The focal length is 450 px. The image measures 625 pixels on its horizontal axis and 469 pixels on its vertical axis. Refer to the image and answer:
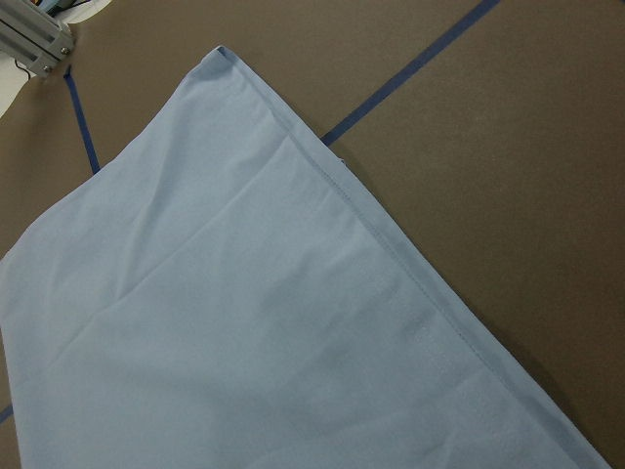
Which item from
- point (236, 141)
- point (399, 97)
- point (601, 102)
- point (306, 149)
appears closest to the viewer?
point (601, 102)

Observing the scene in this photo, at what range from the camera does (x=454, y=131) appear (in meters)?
0.288

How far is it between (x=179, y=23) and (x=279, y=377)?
0.387m

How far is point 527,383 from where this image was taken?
223 mm

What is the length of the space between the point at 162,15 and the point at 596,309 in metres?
0.500

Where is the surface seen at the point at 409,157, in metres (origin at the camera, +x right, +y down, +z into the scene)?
(0.063, -0.050, 0.297)

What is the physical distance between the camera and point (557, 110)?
0.261m

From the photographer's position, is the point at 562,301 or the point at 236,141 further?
the point at 236,141

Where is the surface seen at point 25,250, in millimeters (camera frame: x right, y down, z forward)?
(-302, 18, 473)

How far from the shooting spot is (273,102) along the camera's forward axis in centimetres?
37.2

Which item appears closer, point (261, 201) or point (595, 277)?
point (595, 277)

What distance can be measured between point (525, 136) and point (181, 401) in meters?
0.284

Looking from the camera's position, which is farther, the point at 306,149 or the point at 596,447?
the point at 306,149

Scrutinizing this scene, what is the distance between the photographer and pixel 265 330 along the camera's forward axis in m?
0.303

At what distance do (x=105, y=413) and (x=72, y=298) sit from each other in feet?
0.386

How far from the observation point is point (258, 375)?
0.295 metres

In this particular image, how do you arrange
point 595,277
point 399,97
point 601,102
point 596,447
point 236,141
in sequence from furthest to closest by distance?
point 236,141 → point 399,97 → point 601,102 → point 595,277 → point 596,447

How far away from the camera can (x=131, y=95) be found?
47.8 cm

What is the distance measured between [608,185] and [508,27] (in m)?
0.126

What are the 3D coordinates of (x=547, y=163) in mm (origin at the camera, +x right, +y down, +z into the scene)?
(132, -39, 255)

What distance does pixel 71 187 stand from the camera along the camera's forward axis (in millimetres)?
474

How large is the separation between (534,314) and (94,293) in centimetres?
35.0

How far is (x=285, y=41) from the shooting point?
392 millimetres
